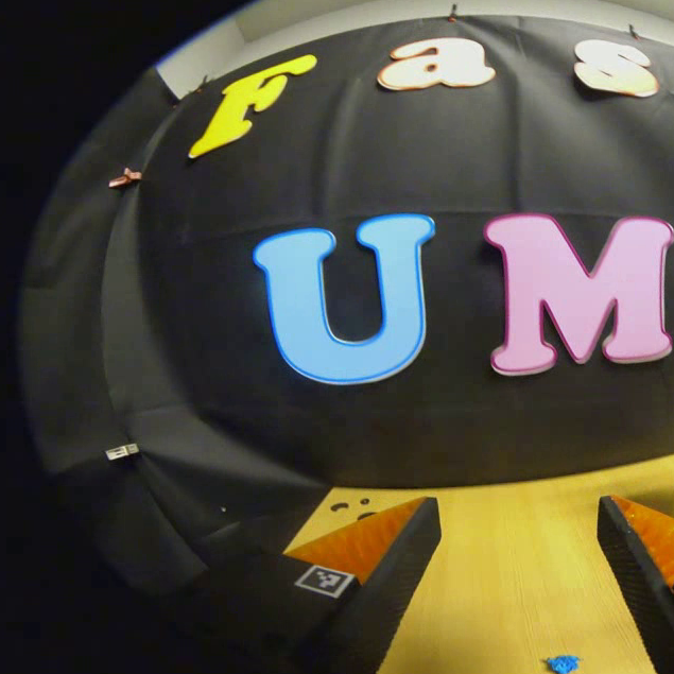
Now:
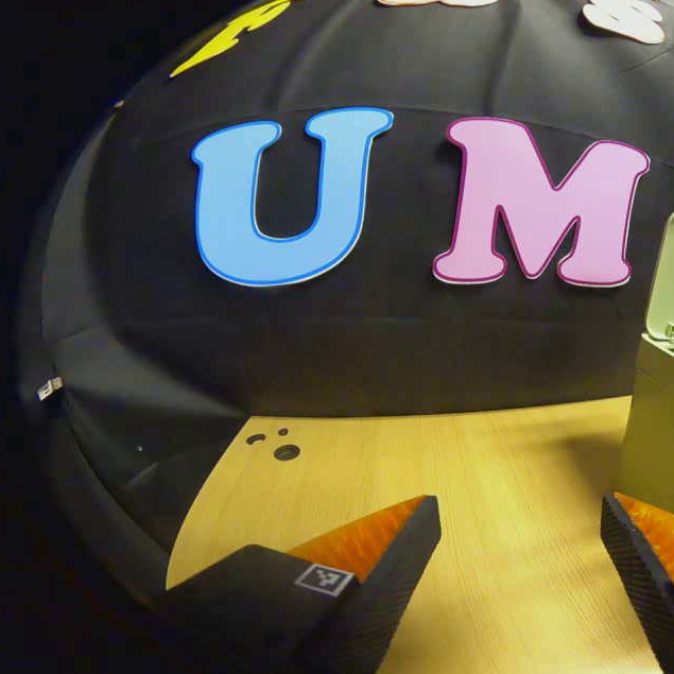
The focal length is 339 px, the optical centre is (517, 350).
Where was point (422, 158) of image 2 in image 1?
[466, 258]
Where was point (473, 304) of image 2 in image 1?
[530, 388]
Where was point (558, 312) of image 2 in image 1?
[608, 388]
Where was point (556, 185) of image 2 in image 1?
[590, 272]
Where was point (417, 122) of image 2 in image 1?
[455, 223]
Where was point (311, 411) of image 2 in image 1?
[390, 483]
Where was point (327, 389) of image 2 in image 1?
[404, 464]
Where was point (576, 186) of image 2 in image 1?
[609, 269]
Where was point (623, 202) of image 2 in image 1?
[655, 276]
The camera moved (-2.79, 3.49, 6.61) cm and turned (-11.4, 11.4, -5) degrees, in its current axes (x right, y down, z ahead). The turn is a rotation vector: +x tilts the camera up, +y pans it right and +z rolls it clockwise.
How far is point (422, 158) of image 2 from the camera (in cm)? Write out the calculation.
In image 1: (466, 258)
Lens distortion: too large to triangulate
Estimated depth ≈ 40.1 cm
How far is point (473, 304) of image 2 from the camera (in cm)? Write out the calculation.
In image 1: (530, 388)
Lens distortion: too large to triangulate
Estimated depth ≈ 53.8 cm
